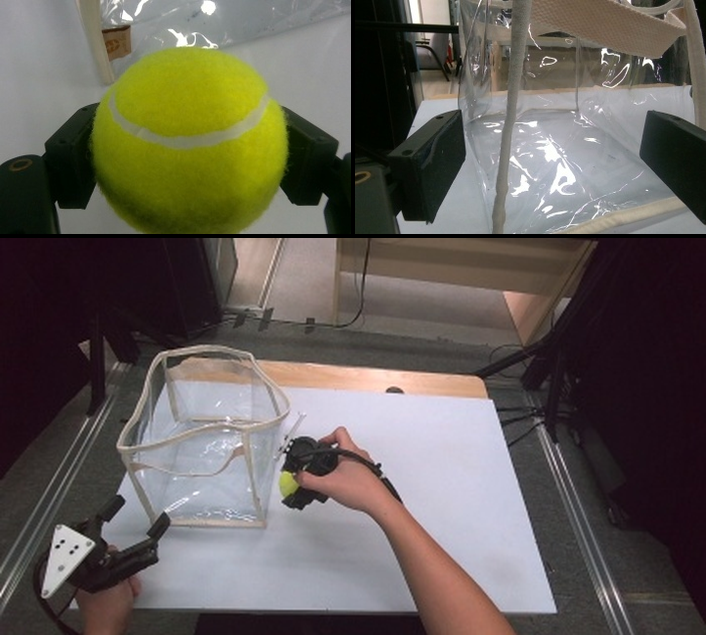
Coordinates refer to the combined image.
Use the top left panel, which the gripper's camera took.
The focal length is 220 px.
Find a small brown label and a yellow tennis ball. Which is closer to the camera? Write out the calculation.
Small brown label: pixel (117, 43), depth ≈ 13.5 cm
Yellow tennis ball: pixel (187, 146), depth ≈ 6.1 cm
Comparison: 6.1 < 13.5
Closer to the camera: yellow tennis ball
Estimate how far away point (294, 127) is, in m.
0.08
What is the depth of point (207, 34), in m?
0.17
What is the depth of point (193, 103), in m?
0.06
